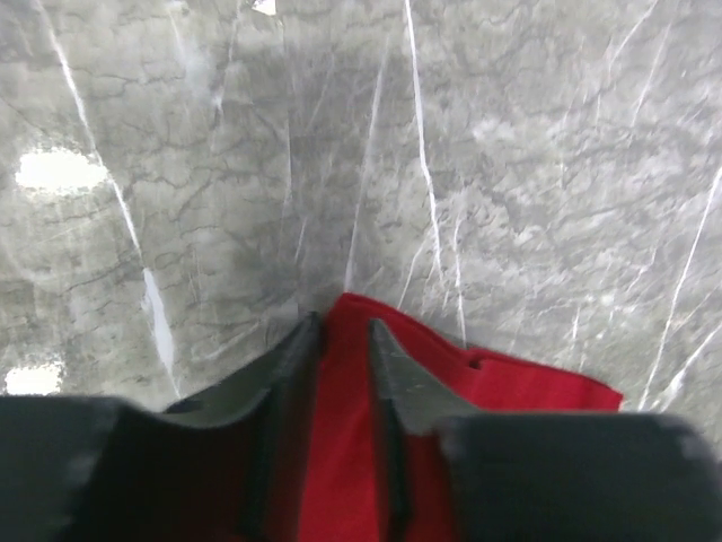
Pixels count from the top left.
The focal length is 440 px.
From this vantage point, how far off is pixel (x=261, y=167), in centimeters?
13.4 cm
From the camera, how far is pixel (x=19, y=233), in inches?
4.4 in
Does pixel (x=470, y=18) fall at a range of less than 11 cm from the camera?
Nope
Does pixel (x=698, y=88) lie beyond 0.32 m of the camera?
Nope
